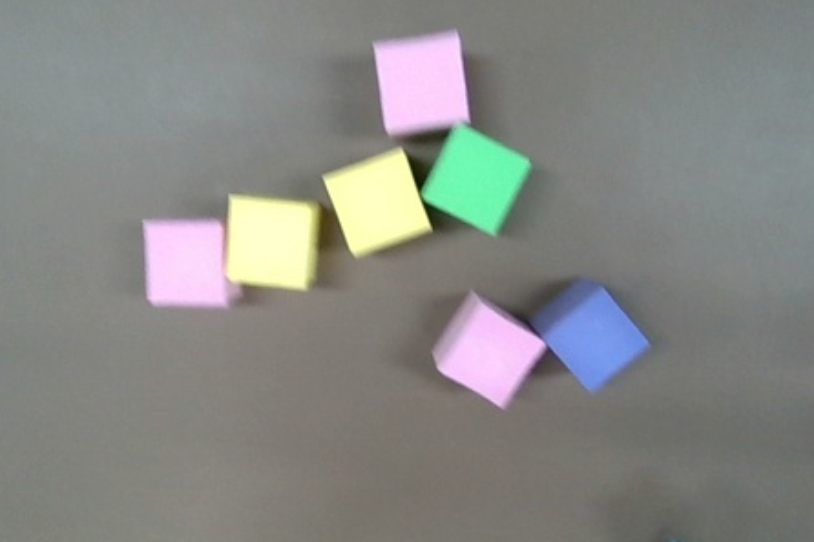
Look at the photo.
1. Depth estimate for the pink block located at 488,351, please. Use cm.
54.8 cm
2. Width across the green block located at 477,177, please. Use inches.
2.5 in
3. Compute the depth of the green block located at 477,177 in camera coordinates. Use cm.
51.8 cm
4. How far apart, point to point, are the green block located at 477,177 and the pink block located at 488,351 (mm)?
131 mm
